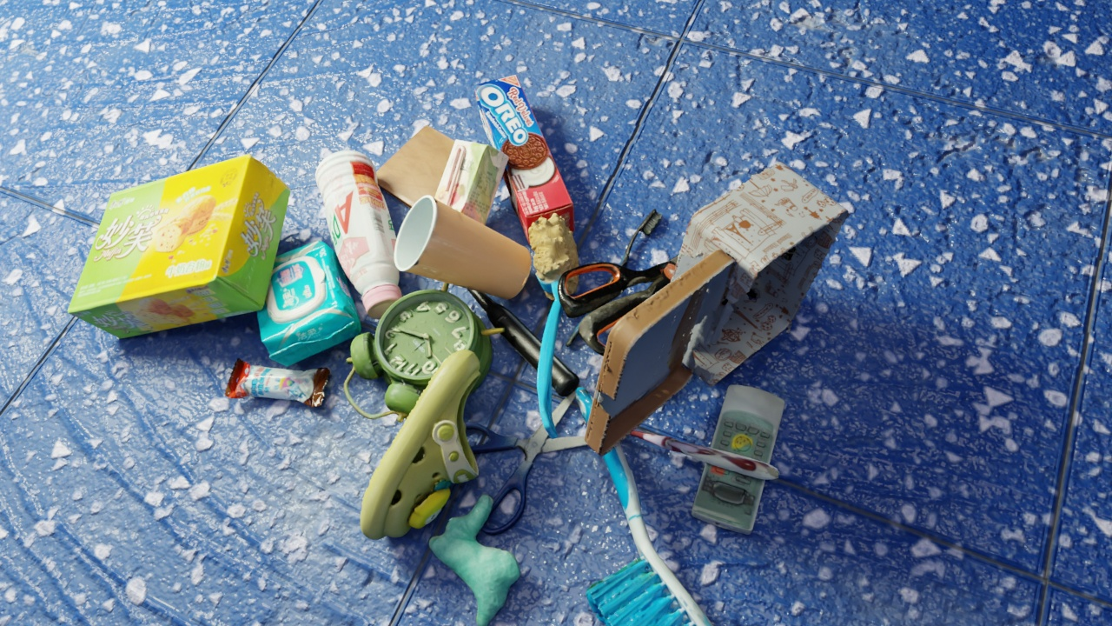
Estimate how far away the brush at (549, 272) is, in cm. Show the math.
Opposite edges: (541, 217), (554, 438)
Physical size across the view ≈ 21.6 cm
Apparent size = √((554 - 541)² + (438 - 217)²) = 221 px
Focal length ≈ 800 px
Depth = focal length · physical size / apparent size = 800 · 21.6 / 221 = 78.2 cm
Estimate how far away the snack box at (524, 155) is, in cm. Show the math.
Opposite edges: (509, 75), (571, 230)
Physical size across the view ≈ 18.9 cm
Apparent size = √((571 - 509)² + (230 - 75)²) = 167 px
Depth = focal length · physical size / apparent size = 800 · 18.9 / 167 = 90.5 cm
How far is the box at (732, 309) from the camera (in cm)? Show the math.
Opposite edges: (801, 176), (600, 455)
Physical size across the view ≈ 29.8 cm
Apparent size = √((801 - 600)² + (455 - 176)²) = 344 px
Depth = focal length · physical size / apparent size = 800 · 29.8 / 344 = 69.3 cm
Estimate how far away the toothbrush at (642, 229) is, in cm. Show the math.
Opposite edges: (659, 212), (564, 344)
Physical size across the view ≈ 17.2 cm
Apparent size = √((659 - 564)² + (344 - 212)²) = 163 px
Depth = focal length · physical size / apparent size = 800 · 17.2 / 163 = 84.4 cm
